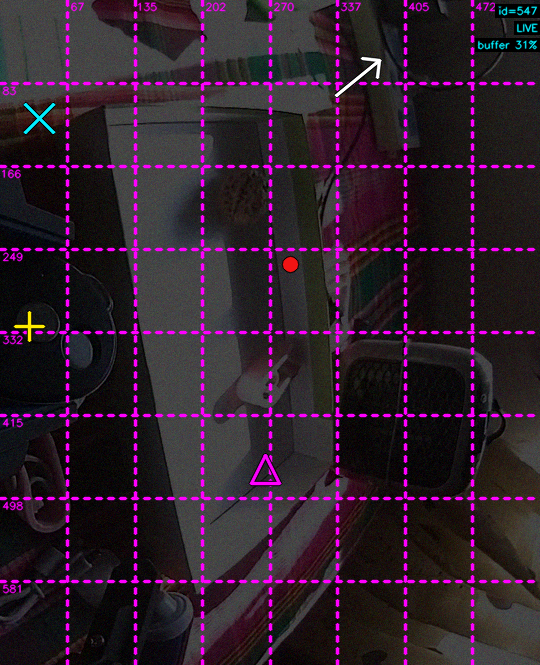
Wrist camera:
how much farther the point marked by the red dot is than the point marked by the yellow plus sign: 20 centimeters.
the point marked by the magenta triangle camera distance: 32 centimeters.
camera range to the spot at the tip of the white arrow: 40 centimeters.
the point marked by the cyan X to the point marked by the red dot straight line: 18 centimeters.
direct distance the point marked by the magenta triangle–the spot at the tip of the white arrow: 38 centimeters.
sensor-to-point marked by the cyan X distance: 16 centimeters.
